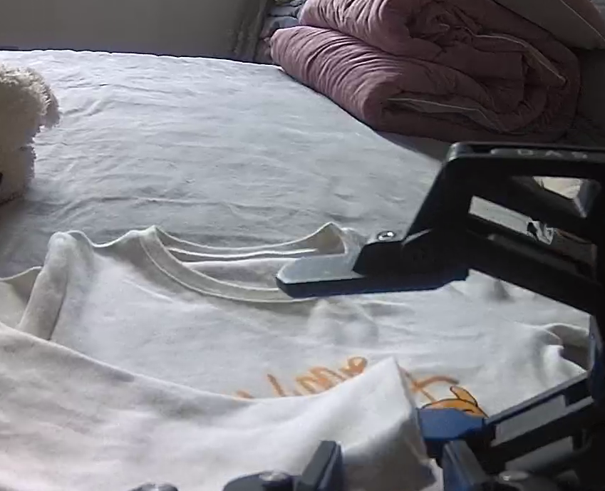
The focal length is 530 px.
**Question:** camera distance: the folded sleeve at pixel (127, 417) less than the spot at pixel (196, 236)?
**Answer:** yes

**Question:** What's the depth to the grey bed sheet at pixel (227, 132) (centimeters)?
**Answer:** 68.1 centimeters

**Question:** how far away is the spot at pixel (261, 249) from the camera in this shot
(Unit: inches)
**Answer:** 15.1 inches

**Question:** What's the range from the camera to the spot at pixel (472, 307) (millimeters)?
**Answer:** 348 millimeters

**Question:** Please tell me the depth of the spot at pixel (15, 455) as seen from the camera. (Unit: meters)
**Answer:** 0.164 meters

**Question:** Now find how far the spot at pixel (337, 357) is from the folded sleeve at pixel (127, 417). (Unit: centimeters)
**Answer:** 12.1 centimeters

